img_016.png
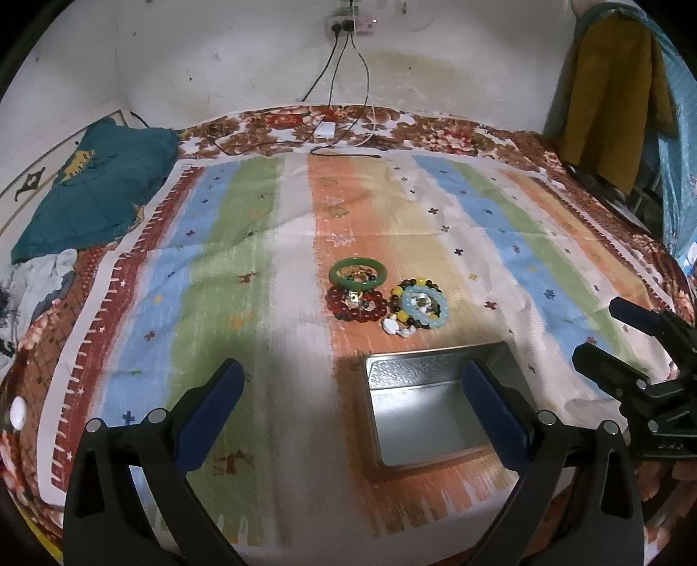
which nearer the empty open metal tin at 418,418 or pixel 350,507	Pixel 350,507
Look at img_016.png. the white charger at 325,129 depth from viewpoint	80.7 centimeters
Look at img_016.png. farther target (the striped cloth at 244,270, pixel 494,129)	Pixel 494,129
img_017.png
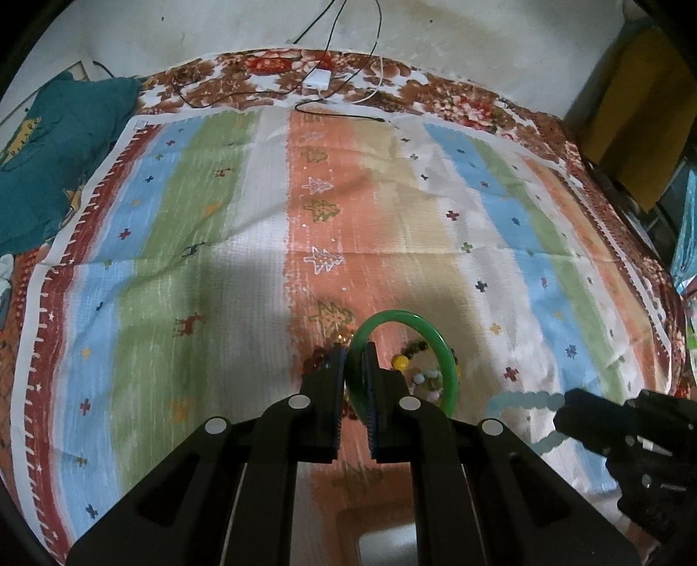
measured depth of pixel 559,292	34.1 centimeters
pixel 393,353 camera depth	24.7 centimeters
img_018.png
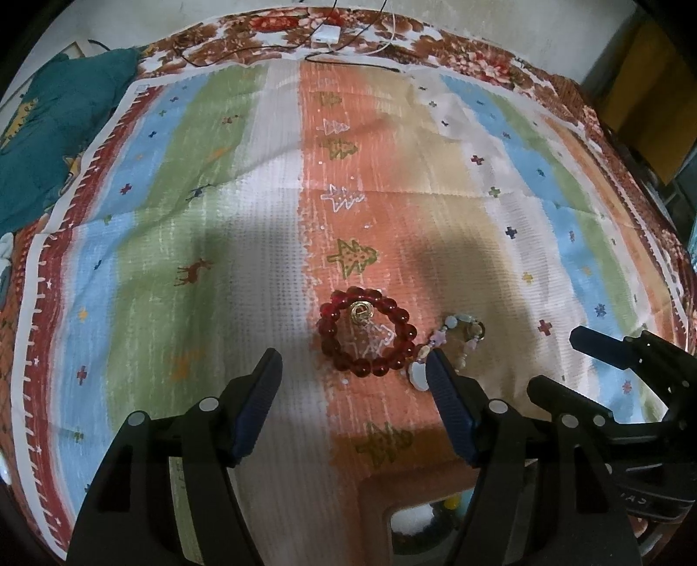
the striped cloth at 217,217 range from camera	21.8 centimeters
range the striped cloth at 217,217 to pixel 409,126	28.1 centimeters
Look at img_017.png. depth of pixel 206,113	43.0 centimeters
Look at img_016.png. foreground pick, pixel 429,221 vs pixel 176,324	Pixel 176,324
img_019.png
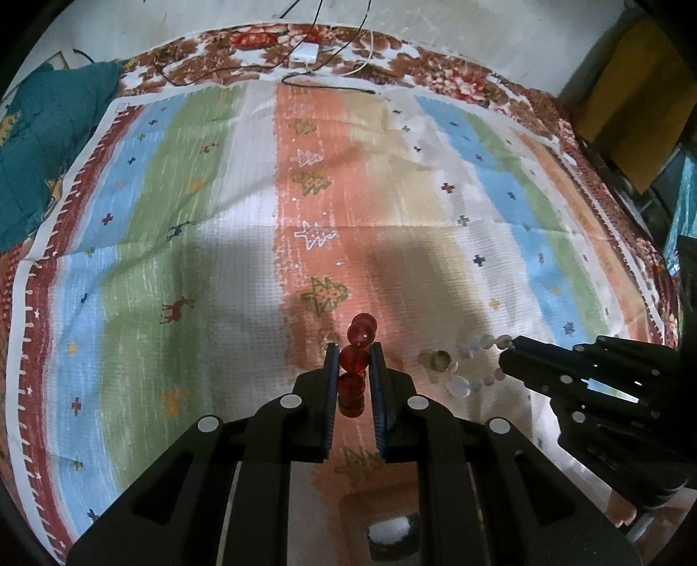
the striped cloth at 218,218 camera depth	23.4 centimeters
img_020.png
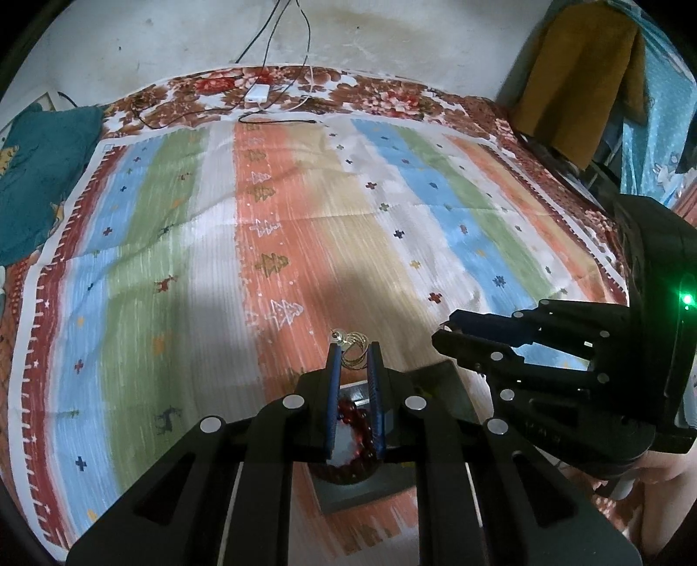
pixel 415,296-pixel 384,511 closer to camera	Pixel 384,511
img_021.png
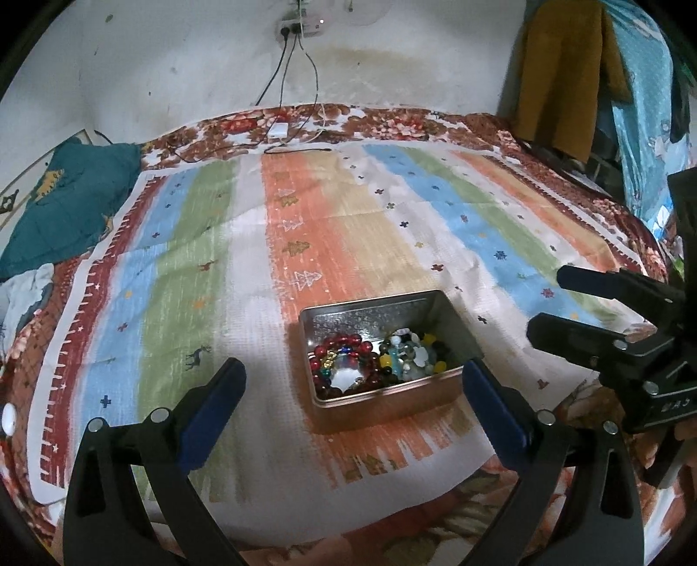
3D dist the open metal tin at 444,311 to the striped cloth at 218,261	31.6 centimeters
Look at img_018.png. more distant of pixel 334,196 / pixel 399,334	Pixel 334,196
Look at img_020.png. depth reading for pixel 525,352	30.5 centimeters
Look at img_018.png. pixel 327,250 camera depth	22.7 centimeters
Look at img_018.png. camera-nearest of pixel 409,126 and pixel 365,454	Pixel 365,454
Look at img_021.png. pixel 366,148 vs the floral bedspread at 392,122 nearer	Pixel 366,148
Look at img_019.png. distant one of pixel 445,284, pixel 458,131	Pixel 458,131
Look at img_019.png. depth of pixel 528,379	12.5 centimeters
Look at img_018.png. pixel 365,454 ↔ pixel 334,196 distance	22.7 centimeters
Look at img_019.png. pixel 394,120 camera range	42.1 centimeters
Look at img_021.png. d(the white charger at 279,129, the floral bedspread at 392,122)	44.6 centimeters
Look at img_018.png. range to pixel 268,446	15.2 centimeters
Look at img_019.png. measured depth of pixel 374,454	18.5 centimeters
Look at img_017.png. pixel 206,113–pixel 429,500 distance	66.9 centimeters
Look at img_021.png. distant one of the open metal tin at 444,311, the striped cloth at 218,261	The striped cloth
